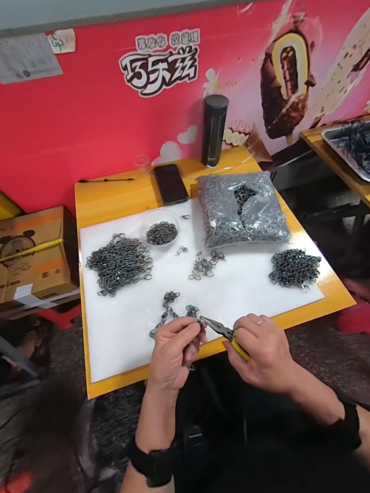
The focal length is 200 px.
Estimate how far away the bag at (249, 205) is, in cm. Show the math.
Edges: (202, 221), (284, 215)
Physical span ≈ 23.0 cm
Span in pixels = sqrt((284 - 202)^2 + (221 - 215)^2) = 82 px
Depth = focal length * physical span / span in pixels = 200 * 23.0 / 82 = 56.1 cm
